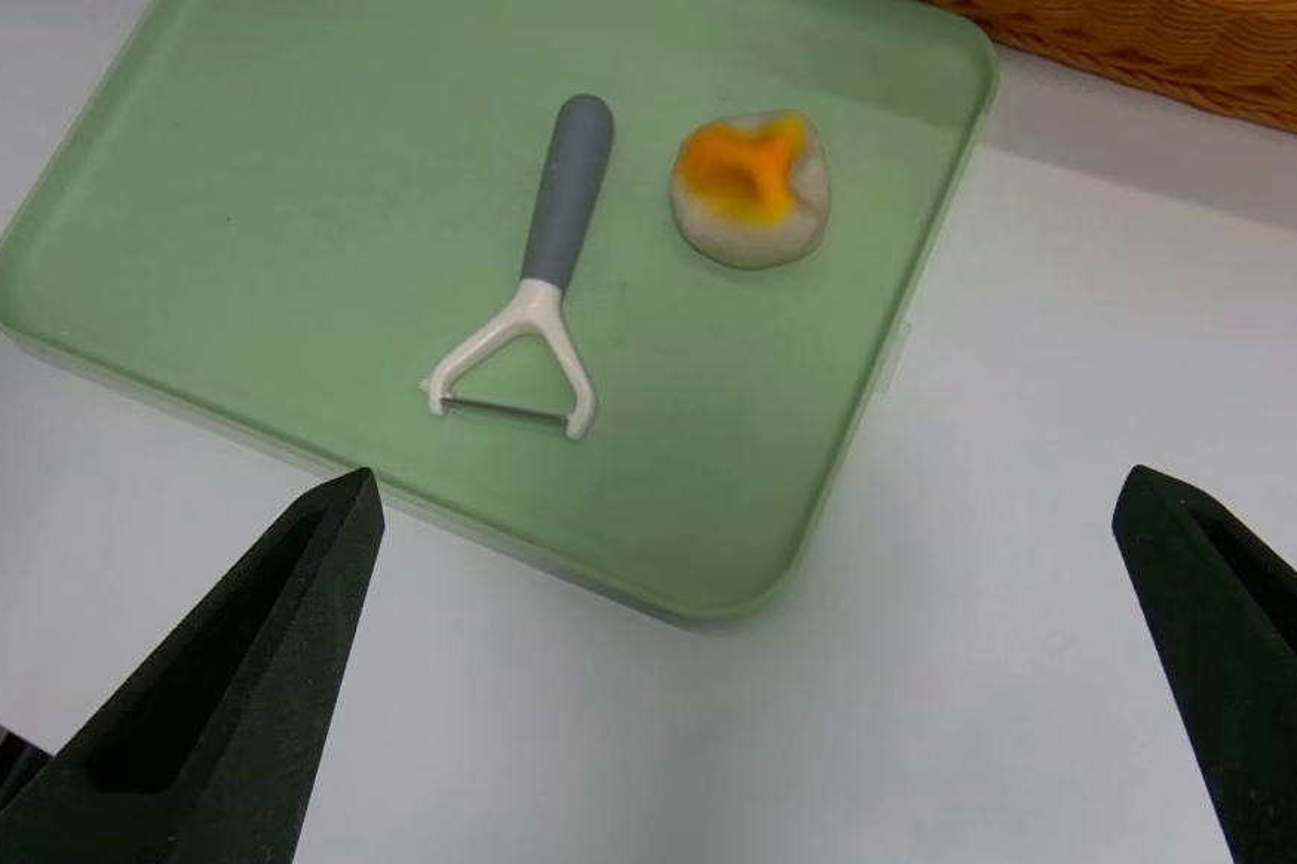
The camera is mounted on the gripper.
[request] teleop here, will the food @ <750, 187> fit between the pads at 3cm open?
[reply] no
